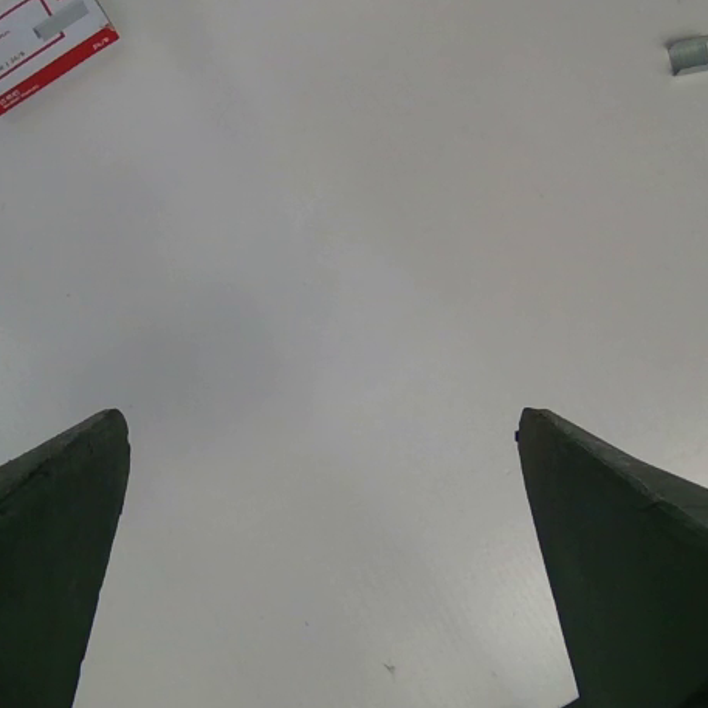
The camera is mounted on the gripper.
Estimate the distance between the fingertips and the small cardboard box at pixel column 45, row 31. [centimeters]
Distance from the claw tips to the small cardboard box is estimated at 25.5cm.

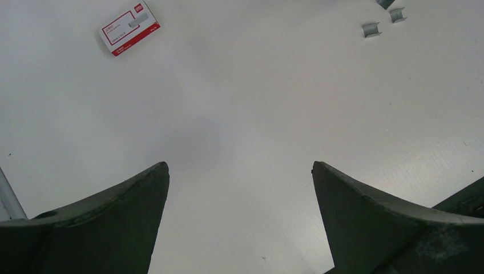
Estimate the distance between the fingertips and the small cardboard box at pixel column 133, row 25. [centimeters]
Distance from the claw tips to the small cardboard box is estimated at 25.4cm.

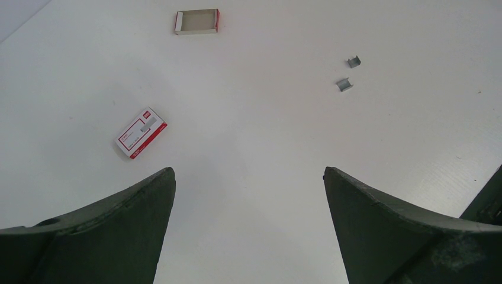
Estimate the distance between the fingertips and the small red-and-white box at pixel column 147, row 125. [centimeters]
Distance from the claw tips to the small red-and-white box at pixel column 147, row 125 is estimated at 26.1cm.

